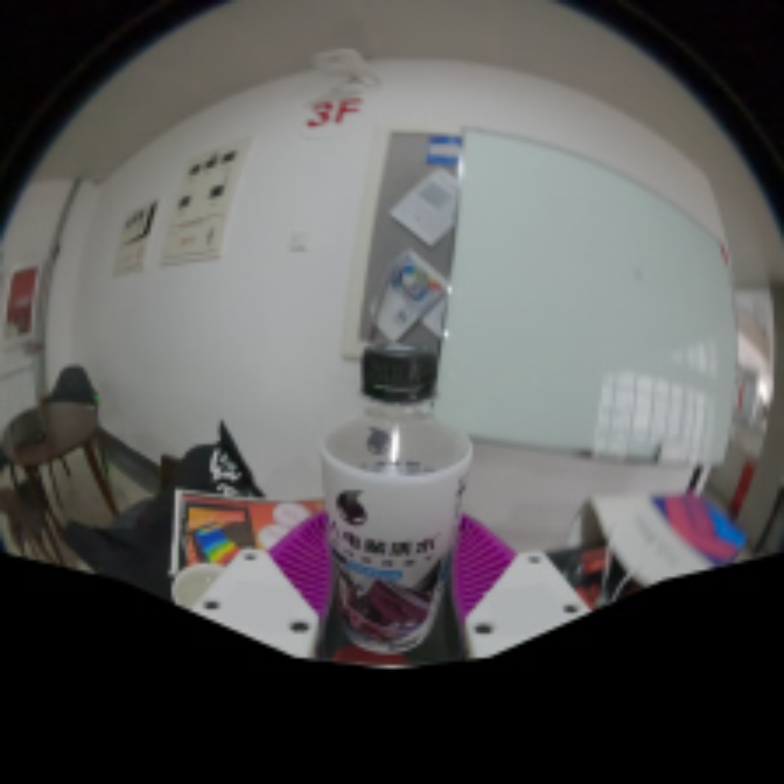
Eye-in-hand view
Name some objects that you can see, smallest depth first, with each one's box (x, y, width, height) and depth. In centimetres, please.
1. beige cup: [172, 564, 52, 45]; 20.6 cm
2. glass whiteboard: [438, 133, 297, 329]; 63.1 cm
3. grey bulletin board: [343, 130, 119, 227]; 99.9 cm

